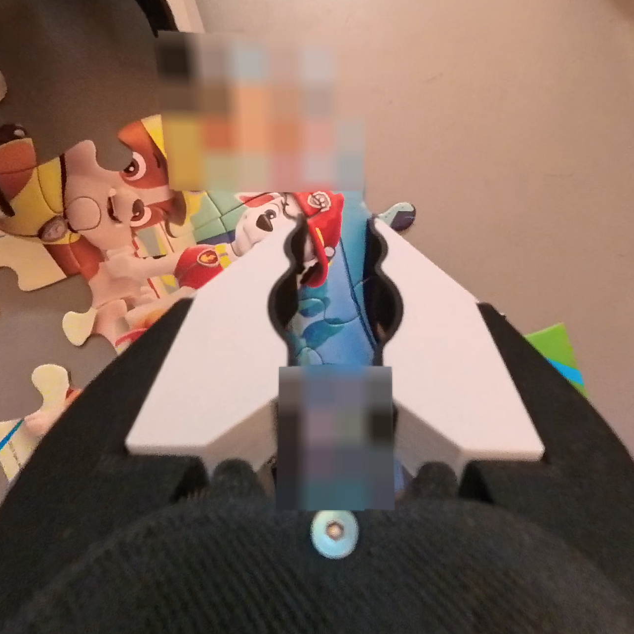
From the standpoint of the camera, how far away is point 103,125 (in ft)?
0.488

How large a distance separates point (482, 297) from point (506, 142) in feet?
0.208

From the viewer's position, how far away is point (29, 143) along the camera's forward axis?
15.1 centimetres

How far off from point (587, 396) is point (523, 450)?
13.3cm

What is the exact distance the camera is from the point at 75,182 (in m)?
0.154

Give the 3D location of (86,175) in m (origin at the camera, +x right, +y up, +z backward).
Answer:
(-0.090, 0.057, -0.153)

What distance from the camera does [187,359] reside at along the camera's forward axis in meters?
0.082

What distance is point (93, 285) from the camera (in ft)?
0.532

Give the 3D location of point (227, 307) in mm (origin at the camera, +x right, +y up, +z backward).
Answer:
(-20, 3, -93)

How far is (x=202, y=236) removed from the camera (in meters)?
0.158

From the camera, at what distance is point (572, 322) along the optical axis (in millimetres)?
163

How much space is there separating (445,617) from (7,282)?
0.183 m

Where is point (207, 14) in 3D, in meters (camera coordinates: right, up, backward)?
(-0.042, 0.118, -0.139)

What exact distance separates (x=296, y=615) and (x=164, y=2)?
14.9 cm

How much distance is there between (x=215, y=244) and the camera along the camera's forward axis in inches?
6.23

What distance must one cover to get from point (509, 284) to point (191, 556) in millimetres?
148

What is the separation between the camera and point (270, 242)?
0.376ft
